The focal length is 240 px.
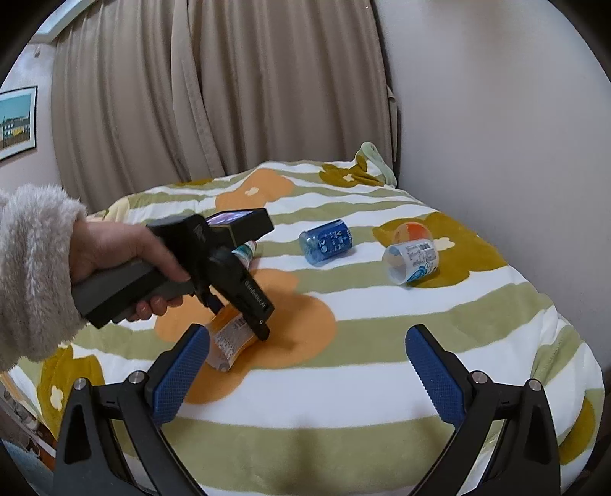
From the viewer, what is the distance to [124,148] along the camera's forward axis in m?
0.893

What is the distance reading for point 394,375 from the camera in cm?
20.5

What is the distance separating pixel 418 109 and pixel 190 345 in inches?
43.22

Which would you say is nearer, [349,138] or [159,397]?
[159,397]

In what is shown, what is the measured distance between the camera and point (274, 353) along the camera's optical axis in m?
0.251

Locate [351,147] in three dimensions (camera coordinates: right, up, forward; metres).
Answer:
(0.234, 0.582, 1.106)

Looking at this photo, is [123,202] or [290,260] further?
[123,202]

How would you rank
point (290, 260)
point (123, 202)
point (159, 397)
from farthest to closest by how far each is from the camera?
point (123, 202)
point (290, 260)
point (159, 397)

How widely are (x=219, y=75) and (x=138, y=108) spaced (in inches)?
18.97

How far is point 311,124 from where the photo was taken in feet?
3.331

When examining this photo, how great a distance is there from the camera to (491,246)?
0.350 m

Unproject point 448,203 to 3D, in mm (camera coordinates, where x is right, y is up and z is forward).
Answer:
(540, 211, 759)

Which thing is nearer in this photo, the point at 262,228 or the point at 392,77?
the point at 262,228

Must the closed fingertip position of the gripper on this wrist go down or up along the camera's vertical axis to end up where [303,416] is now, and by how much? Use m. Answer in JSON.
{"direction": "down", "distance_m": 0.107}

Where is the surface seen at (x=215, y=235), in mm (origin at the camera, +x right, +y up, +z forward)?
(-76, 19, 184)

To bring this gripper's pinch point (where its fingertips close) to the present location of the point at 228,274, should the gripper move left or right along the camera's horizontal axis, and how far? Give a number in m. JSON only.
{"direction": "left", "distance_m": 0.065}

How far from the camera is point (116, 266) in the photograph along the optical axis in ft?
0.386

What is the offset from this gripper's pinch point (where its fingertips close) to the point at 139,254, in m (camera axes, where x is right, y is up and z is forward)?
(-0.114, 0.040, 0.000)

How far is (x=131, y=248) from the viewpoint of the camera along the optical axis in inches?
4.79

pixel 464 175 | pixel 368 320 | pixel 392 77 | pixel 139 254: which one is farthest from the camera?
pixel 392 77

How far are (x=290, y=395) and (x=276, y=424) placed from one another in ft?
0.113

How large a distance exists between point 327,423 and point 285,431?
39mm

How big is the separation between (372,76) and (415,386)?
126.8cm

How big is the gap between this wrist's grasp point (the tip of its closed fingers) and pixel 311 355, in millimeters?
135

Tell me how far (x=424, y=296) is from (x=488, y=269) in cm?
14.0

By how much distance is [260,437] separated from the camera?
16.1 cm

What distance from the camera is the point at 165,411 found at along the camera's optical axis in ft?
0.199
